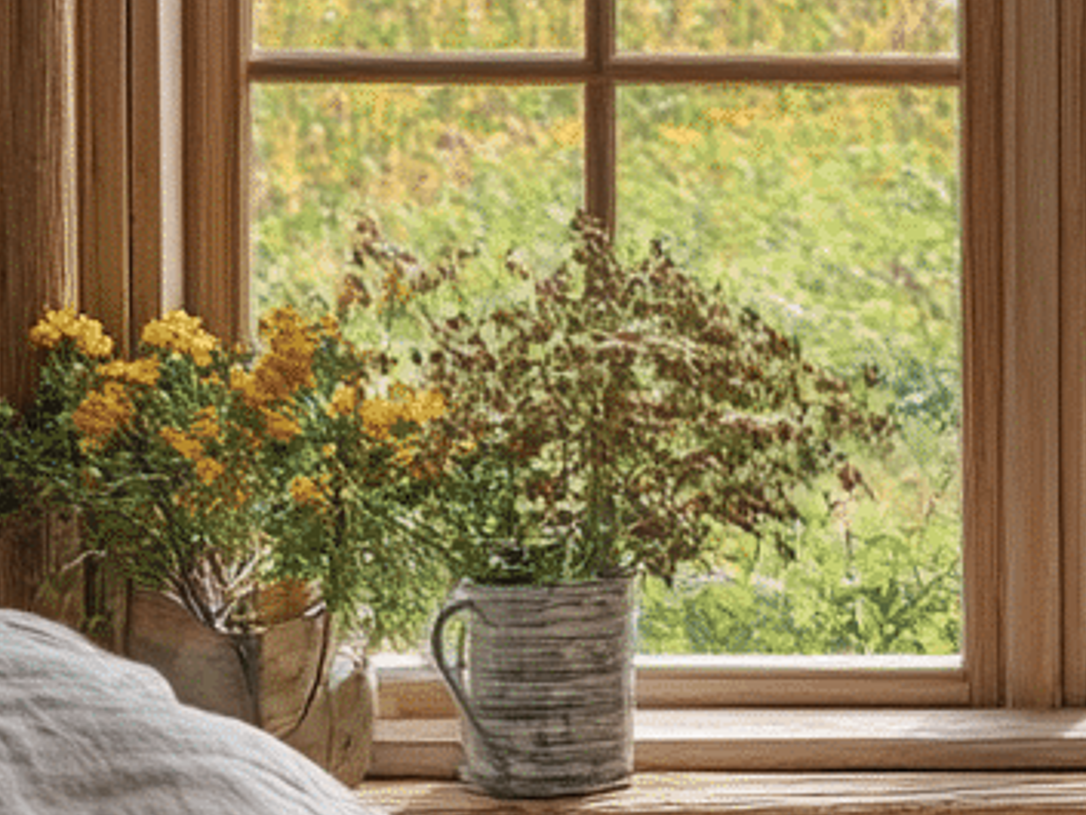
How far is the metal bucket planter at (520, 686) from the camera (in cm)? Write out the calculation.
Opposite edges: (533, 583), (533, 797)
True size ≈ 19.8 cm
Size in the image = 797 - 583 = 214 px
Focal length ≈ 3240 px
Distance from the camera = focal length · true size / size in the image = 3240 · 19.8 / 214 = 299.8 cm
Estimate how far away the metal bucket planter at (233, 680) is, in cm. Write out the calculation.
Opposite edges: (129, 597), (376, 723)
True size ≈ 25.3 cm
Size in the image = √((376 - 129)² + (723 - 597)²) = 277 px
Distance from the camera = focal length · true size / size in the image = 3240 · 25.3 / 277 = 295.9 cm
